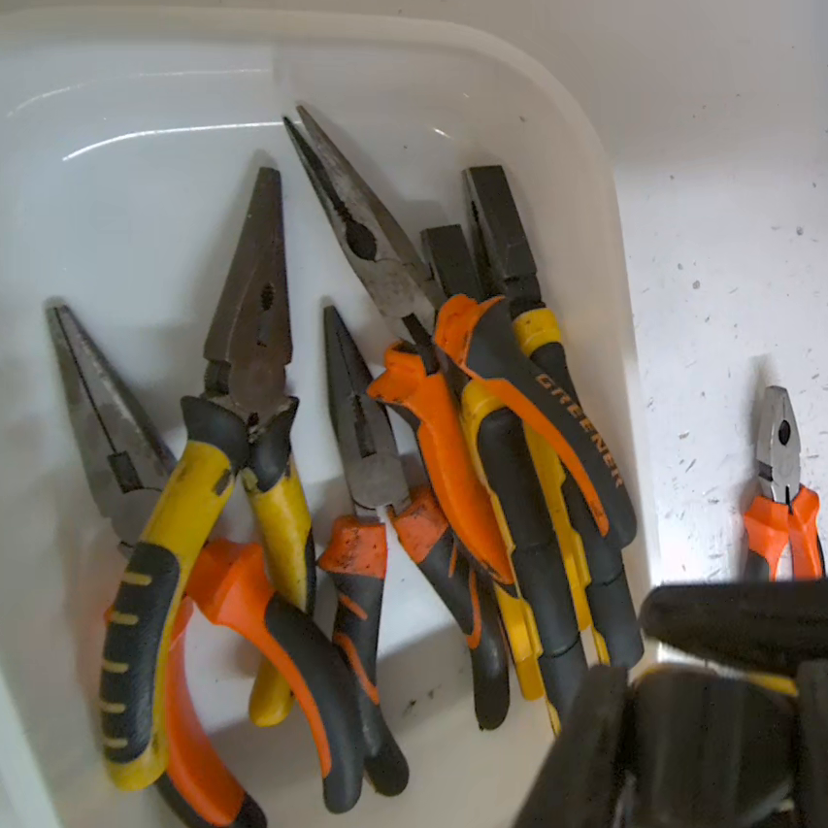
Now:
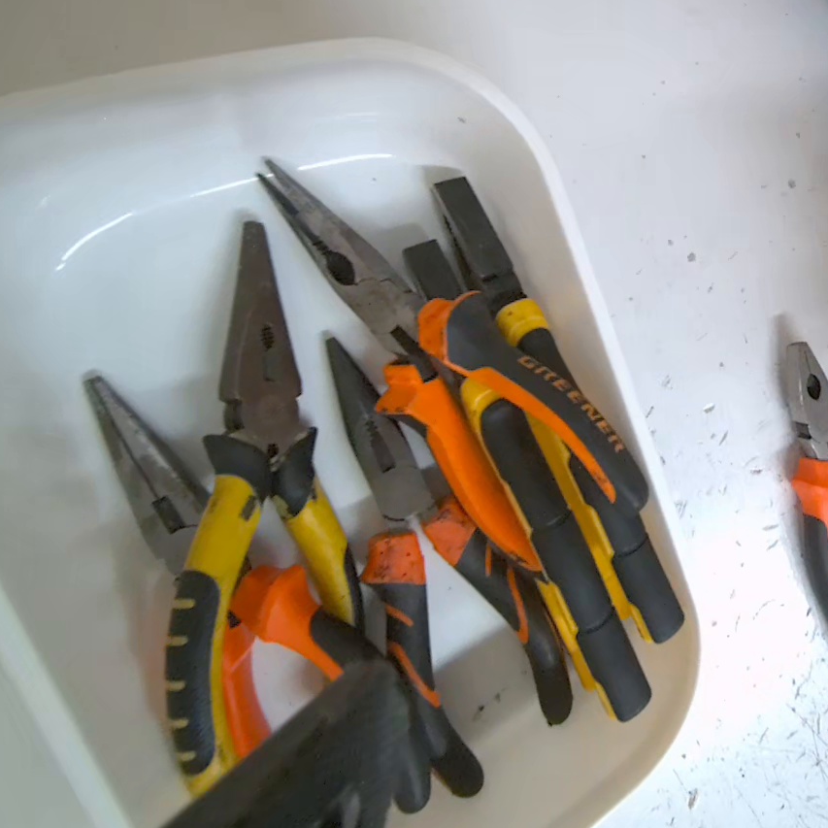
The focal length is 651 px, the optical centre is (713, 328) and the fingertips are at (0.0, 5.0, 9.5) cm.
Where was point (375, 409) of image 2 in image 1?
[366, 391]
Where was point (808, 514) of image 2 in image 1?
[753, 550]
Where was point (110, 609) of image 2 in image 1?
[49, 569]
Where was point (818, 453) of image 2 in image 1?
[775, 496]
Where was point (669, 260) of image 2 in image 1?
[675, 284]
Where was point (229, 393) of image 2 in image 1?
[217, 353]
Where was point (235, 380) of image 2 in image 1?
[226, 340]
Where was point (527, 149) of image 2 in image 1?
[583, 161]
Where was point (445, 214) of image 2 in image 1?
[474, 201]
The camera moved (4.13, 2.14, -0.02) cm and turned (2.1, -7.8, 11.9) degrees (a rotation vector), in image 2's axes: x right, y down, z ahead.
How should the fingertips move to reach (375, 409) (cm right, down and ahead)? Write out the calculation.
Same point in image 1: (366, 391)
Lens distortion: small
With the camera's turn undone = (366, 391) rotated by (-2.1, 7.8, -11.9) degrees = (492, 469)
Disparity in x = 492 - 375 = 117 px
Pixels from centre = 492 - 713 = -221 px
Depth = (focal length · move right - pixels from centre · move ahead) / disparity = (651 · 4.13 - (-221) · (-0.02)) / 117 = (2688.63 - 4.42) / 117 = 2684.21 / 117 = 22.9 cm
Right of the camera ≈ -11.9 cm
Down from the camera ≈ 2.7 cm
Offset = (right, down, depth) - fingertips = (-11.9, 2.7, 22.9) - (0.0, 5.0, 9.5) = (-11.9, -2.3, 13.4) cm
Between the fingers? no
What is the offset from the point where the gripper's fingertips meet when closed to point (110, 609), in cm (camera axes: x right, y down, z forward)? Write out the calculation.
Same point in image 1: (49, 569)
Lens distortion: small
With the camera's turn undone = (49, 569) rotated by (-2.1, 7.8, -11.9) degrees = (256, 679)
Disparity in x = 256 - 110 = 146 px
Pixels from centre = 256 - 713 = -457 px
Depth = (focal length · move right - pixels from centre · move ahead) / disparity = (651 · 4.13 - (-457) · (-0.02)) / 146 = (2688.63 - 9.14) / 146 = 2679.49 / 146 = 18.4 cm
Right of the camera ≈ -17.1 cm
Down from the camera ≈ 7.4 cm
Offset = (right, down, depth) - fingertips = (-17.1, 7.4, 18.4) - (0.0, 5.0, 9.5) = (-17.1, 2.4, 8.9) cm
Between the fingers? no
